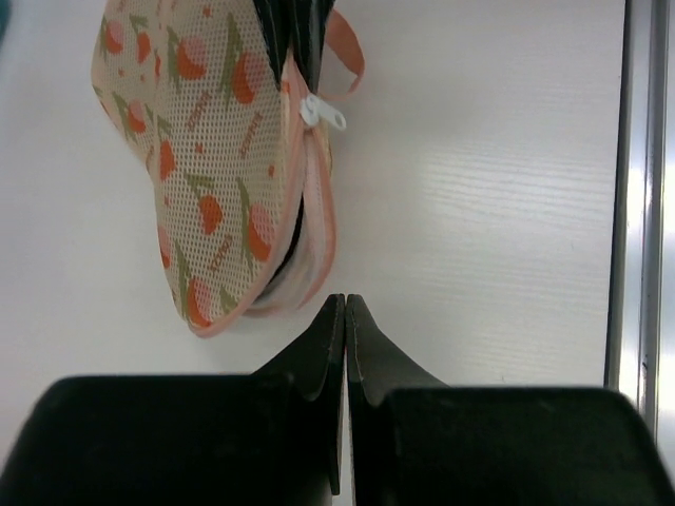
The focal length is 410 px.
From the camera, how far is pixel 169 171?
0.215m

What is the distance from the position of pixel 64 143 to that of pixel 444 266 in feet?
1.038

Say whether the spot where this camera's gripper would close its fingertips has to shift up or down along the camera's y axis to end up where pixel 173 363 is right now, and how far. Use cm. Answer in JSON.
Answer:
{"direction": "down", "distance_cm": 5.5}

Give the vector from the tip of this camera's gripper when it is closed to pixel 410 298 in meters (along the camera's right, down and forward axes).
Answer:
(0.041, 0.009, 0.104)

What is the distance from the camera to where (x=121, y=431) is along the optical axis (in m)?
0.032

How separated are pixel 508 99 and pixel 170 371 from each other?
287 mm

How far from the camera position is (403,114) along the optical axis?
0.278 meters

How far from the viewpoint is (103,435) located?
3.2 cm

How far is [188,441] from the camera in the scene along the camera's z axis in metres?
0.031

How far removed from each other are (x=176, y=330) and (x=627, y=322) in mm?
277

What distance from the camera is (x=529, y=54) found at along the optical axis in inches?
10.59

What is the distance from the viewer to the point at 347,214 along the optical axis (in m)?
0.272

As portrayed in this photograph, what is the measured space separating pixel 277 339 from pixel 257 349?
0.58 inches

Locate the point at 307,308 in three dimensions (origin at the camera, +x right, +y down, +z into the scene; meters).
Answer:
(-0.023, 0.035, 0.265)

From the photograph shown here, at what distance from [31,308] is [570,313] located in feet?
1.226

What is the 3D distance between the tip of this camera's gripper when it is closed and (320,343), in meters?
0.052

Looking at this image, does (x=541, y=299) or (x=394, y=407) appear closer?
(x=394, y=407)

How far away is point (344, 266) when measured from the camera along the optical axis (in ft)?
0.872

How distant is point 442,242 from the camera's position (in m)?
0.256

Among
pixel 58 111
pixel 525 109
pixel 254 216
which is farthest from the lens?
pixel 58 111

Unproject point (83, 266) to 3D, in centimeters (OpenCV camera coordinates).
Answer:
(-19.4, 0.9, 30.6)

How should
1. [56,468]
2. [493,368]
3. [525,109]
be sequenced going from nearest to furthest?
[56,468] → [493,368] → [525,109]

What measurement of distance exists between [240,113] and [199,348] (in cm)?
16.4

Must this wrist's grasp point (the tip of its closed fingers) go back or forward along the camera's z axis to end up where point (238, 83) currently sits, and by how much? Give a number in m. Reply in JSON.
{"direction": "forward", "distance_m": 0.033}

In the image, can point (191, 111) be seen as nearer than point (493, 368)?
Yes

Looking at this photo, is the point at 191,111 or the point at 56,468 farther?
the point at 191,111

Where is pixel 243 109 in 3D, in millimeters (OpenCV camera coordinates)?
(-44, -64, 182)
